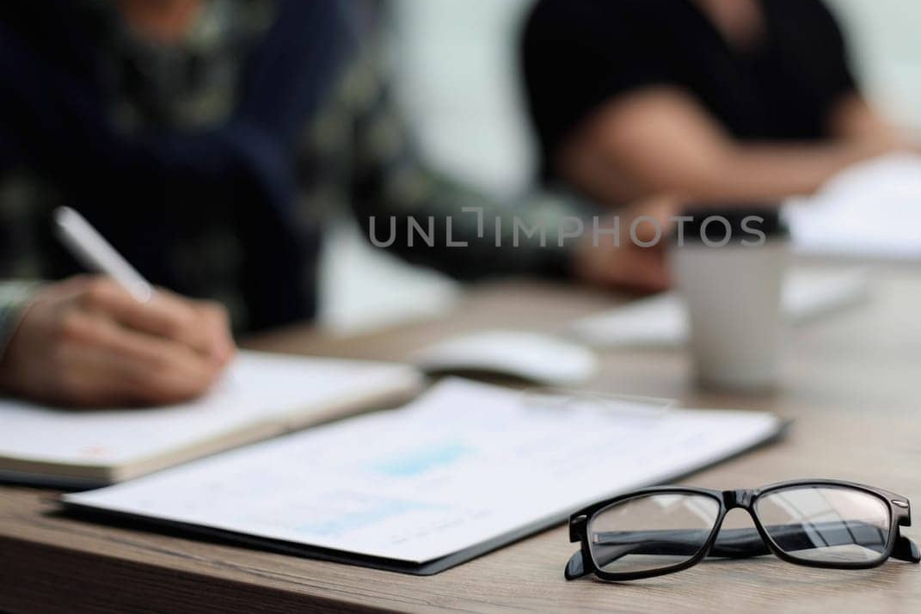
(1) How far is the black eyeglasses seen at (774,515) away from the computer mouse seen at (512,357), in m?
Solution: Measured in 3D, the distance from the black eyeglasses seen at (774,515) to the computer mouse seen at (512,357) is 0.36 m.
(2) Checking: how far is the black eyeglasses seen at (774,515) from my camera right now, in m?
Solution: Seen from the camera, the black eyeglasses seen at (774,515) lies at a depth of 0.90 m.
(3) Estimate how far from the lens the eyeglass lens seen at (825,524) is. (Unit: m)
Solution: Along the camera's viewing axis, the eyeglass lens seen at (825,524) is 0.90 m out.
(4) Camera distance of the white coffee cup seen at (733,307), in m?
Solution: The depth of the white coffee cup seen at (733,307) is 1.20 m.
